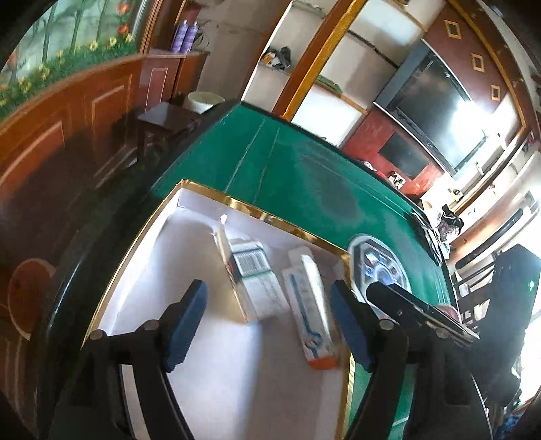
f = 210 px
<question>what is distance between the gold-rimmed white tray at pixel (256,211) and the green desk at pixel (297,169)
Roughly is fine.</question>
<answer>~209 mm</answer>
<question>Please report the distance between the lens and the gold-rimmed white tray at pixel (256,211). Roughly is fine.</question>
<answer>~240 mm</answer>
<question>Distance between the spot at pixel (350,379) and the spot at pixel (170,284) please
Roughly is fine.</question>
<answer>~203 mm</answer>
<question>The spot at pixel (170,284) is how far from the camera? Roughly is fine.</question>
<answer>~181 mm</answer>
